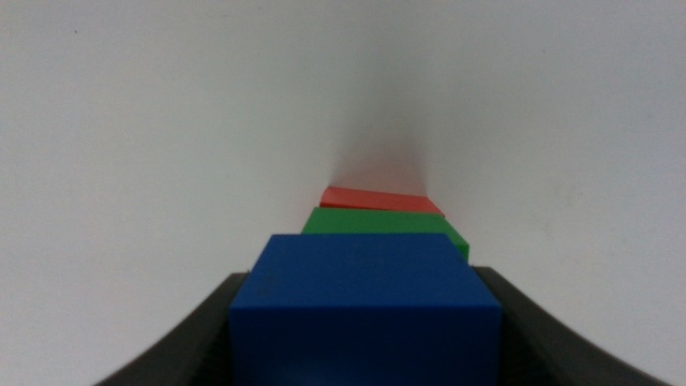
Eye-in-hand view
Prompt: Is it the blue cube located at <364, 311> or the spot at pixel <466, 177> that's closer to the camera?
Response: the blue cube located at <364, 311>

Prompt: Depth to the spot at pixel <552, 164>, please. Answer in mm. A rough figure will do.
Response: 231 millimetres

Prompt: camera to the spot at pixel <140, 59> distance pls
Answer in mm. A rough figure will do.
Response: 224 millimetres

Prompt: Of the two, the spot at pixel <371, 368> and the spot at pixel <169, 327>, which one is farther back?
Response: the spot at pixel <169, 327>

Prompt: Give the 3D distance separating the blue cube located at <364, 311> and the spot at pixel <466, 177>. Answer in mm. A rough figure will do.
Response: 145 millimetres

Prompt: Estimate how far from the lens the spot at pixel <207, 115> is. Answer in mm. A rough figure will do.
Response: 225 millimetres

